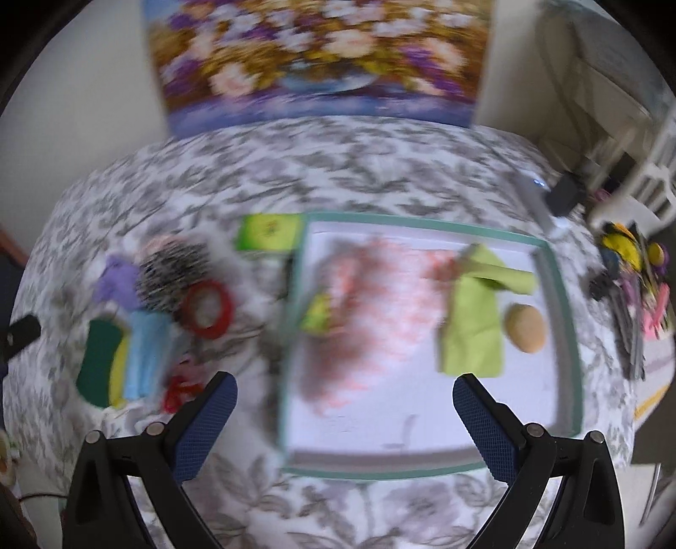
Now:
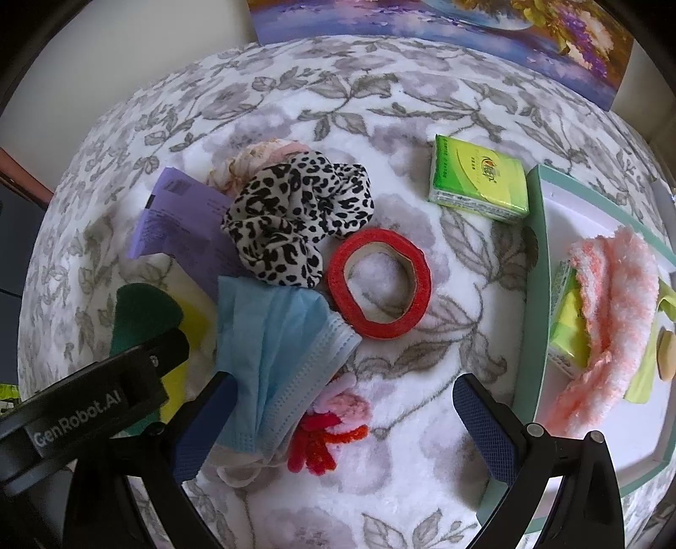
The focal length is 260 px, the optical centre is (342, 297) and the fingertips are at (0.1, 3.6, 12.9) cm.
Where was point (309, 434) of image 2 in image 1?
[169, 387]
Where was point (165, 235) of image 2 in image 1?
[111, 291]
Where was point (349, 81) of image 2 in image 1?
[216, 179]
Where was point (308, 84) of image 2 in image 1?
[195, 182]
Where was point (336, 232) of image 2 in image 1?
[186, 284]
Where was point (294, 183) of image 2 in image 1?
[166, 261]
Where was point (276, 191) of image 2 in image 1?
[159, 264]
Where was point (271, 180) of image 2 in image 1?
[157, 259]
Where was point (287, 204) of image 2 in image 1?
[164, 271]
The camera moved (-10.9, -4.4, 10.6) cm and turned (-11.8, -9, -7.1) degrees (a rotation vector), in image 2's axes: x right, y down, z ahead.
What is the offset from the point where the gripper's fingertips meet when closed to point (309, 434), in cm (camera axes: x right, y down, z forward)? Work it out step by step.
Match in image 1: (169, 387)
Lens distortion: large, but it mostly cancels out here
Without the rotation = (169, 387) rotated by (11.8, 9, 7.1) degrees = (223, 309)
Disparity in y = 309 - 434 = -125 px
Pixels from centre = 309 - 297 = 12 px
Depth = (focal length * move down - pixels from centre * move ahead) / disparity = (260 * (-4.4) - 12 * 10.6) / (-125) = (-1144 - 127.2) / (-125) = -1271.2 / (-125) = 10.2 cm
Right of the camera: about -1.5 cm
Down from the camera: about 6.0 cm
Offset = (right, down, depth) - fingertips = (-1.5, 6.0, 10.2) - (0.1, 3.6, 12.9) = (-1.6, 2.4, -2.7) cm
Would closing now pinch that exact spot? maybe
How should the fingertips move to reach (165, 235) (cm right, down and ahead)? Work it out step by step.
Match in image 1: (111, 291)
Lens distortion: too large to triangulate
Estimated depth: about 11.8 cm
Right of the camera: about -9.9 cm
Down from the camera: about -3.5 cm
Offset = (right, down, depth) - fingertips = (-9.9, -3.5, 11.8) - (0.1, 3.6, 12.9) = (-10.0, -7.1, -1.1) cm
Would closing now pinch that exact spot? no
